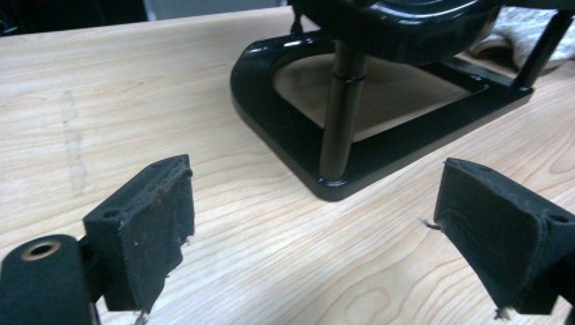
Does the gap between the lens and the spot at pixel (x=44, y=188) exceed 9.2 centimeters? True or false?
True

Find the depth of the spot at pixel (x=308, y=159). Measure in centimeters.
Close to 19.6 centimeters.

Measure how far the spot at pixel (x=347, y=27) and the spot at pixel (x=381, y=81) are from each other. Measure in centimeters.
roughly 20.8 centimeters

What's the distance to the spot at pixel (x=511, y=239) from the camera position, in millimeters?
The depth is 68 millimeters.

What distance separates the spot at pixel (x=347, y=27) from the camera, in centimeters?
I'd say 12.1 centimeters.

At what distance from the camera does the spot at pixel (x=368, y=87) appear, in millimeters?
Maybe 302 millimeters.

